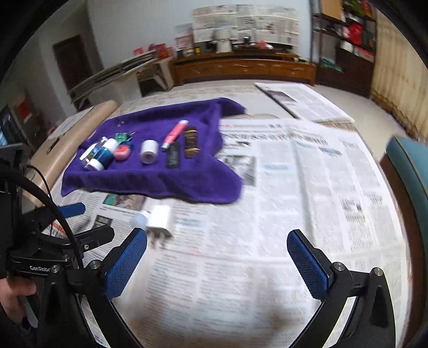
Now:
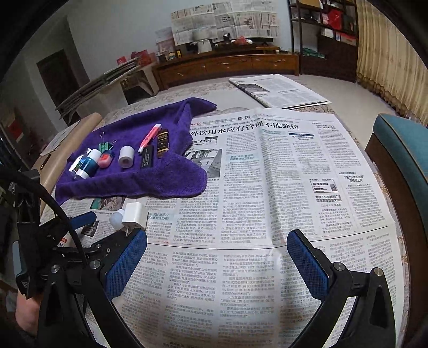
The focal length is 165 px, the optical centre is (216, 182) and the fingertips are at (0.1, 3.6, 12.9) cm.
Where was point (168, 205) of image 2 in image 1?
[199, 211]
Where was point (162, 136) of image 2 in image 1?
[190, 134]
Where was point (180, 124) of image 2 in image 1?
[214, 125]
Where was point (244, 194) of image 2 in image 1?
[281, 207]
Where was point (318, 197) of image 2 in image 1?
[347, 215]
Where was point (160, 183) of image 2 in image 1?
[193, 186]
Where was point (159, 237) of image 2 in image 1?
[189, 245]
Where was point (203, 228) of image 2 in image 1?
[239, 239]
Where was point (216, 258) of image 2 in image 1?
[252, 272]
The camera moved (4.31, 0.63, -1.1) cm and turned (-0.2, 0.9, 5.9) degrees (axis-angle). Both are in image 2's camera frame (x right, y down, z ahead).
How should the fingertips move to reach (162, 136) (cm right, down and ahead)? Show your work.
In image 1: (190, 134)
Lens distortion: too large to triangulate
Depth ~ 29.0 cm
Right of the camera ~ -10.1 cm
Down from the camera ~ -8.8 cm
From the fingertips = (right, down, depth) - fingertips = (-10.1, -8.8, 29.0) - (0.1, 3.6, 12.9) = (-10.2, -12.4, 16.1) cm
Would closing now pinch that exact spot? no
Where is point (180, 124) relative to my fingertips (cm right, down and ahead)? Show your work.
In image 1: (214, 125)
Lens distortion: small
Without the rotation = (214, 125) rotated by (0.2, -0.9, -5.9) degrees = (206, 125)
Parallax in x = 206 - 180 = 26 px
Pixels from centre = 206 - 216 = -10 px
Depth = (focal length * move right - pixels from centre * move ahead) / parallax = (165 * 4.31 - (-10) * (-1.1)) / 26 = (711.15 - 11) / 26 = 700.15 / 26 = 26.9 cm
Right of the camera ~ -6.2 cm
Down from the camera ~ -10.0 cm
From the fingertips = (right, down, depth) - fingertips = (-6.2, -10.0, 26.9) - (0.1, 3.6, 12.9) = (-6.3, -13.6, 14.0) cm
Would closing now pinch that exact spot? no
